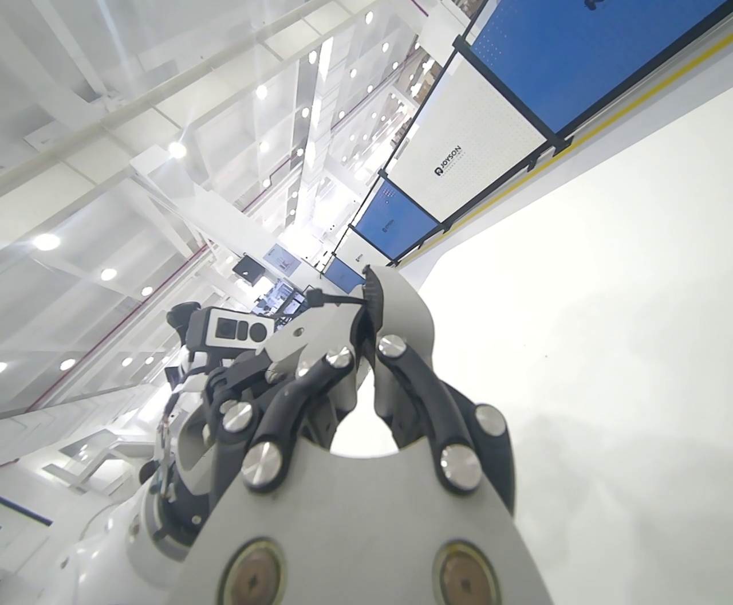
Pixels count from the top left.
Estimate depth: the point at (306, 219). In cm, please. A rough figure will do. Write numbers in words. Answer: seven hundred fourteen centimetres
What's the depth to the point at (501, 295) (cm)? A rough figure will do. Write numbers in words. Answer: thirty-five centimetres
Estimate how far from the lens the point at (165, 42) is. In cm, please. A rough figure will do. Write numbers in words. Answer: four hundred thirty-eight centimetres
Taking depth into account, what's the distance between the point at (306, 219) and the point at (632, 530) (cm)? A rough figure will do. Write numbers in words. Answer: seven hundred fifty-five centimetres
